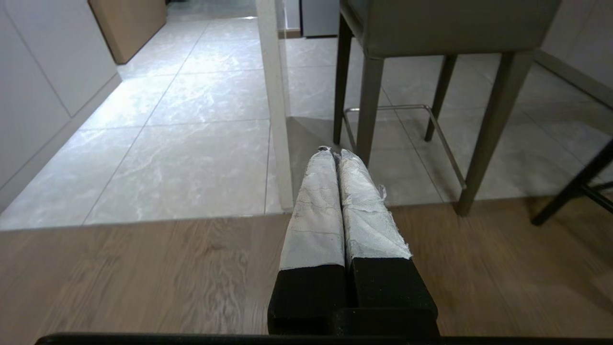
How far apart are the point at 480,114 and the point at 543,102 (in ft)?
1.20

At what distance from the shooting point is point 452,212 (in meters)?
1.03

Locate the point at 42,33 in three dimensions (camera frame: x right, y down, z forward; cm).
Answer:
(-113.2, -61.6, 131.5)

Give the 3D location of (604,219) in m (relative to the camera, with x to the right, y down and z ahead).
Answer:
(0.957, 0.136, 0.986)

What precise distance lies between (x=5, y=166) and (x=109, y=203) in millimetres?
413

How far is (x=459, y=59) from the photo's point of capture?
6.391 feet

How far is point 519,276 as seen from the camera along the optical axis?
0.85 m

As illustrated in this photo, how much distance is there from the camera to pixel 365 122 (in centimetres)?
76.1

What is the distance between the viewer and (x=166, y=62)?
2.08 m

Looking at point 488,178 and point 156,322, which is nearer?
point 156,322

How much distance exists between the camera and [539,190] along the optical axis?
1.08 meters

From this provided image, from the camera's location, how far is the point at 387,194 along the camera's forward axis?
1089 millimetres

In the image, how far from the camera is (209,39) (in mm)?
2381

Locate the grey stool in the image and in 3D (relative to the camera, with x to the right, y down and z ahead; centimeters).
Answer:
(450, 24), at (28.8, -30.7, 61.5)

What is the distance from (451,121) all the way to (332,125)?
0.56 meters

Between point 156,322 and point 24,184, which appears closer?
point 156,322

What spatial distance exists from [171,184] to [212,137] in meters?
0.31

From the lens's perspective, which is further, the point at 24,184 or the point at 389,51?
the point at 24,184
